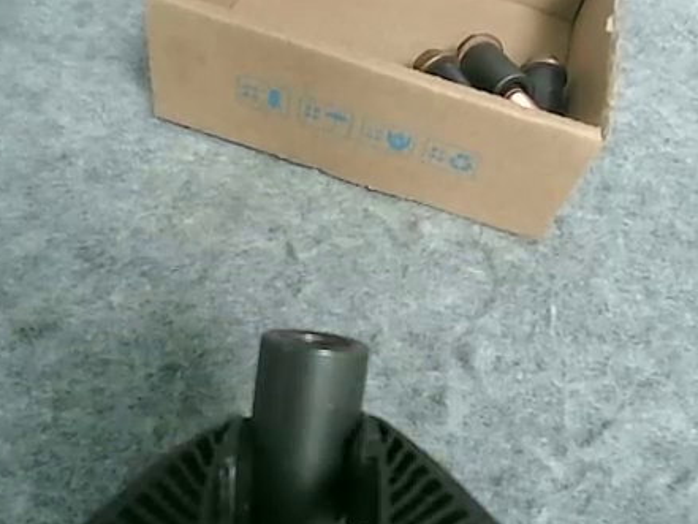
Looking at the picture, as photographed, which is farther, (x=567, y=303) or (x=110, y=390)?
(x=567, y=303)

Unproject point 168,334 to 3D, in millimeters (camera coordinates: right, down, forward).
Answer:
(-55, 22, 214)

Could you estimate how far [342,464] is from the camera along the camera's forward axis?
0.403 ft

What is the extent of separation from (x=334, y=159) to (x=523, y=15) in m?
0.147

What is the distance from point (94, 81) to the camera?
275 millimetres

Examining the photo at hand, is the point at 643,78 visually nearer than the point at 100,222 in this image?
No

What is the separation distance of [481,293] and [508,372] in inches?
1.20

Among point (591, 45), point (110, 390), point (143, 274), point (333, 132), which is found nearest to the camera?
point (110, 390)

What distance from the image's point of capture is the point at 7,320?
8.21 inches

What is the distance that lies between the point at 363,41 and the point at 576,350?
0.163 m

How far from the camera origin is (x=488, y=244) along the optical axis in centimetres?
25.6

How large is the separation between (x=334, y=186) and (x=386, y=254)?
0.113 ft

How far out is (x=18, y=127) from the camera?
0.255 m

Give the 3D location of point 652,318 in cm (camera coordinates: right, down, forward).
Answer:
(10.4, 2.0, 24.7)

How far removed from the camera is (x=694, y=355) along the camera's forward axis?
9.47 inches

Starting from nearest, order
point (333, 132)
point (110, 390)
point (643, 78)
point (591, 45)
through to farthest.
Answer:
point (110, 390) → point (333, 132) → point (591, 45) → point (643, 78)

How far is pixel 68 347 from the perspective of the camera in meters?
0.206

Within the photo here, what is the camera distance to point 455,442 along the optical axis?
0.207m

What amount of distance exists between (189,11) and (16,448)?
139 millimetres

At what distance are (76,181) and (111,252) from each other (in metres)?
0.033

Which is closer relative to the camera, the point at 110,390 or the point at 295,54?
the point at 110,390

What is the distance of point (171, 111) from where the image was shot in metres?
0.261

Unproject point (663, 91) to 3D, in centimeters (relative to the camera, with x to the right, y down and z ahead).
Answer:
(14.1, -7.6, 32.9)
